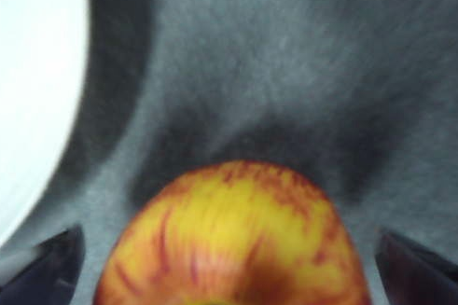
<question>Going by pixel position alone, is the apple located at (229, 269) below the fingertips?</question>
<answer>yes</answer>
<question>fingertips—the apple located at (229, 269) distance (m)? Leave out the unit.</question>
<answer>0.046</answer>
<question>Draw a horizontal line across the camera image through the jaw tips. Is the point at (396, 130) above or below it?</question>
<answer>above</answer>
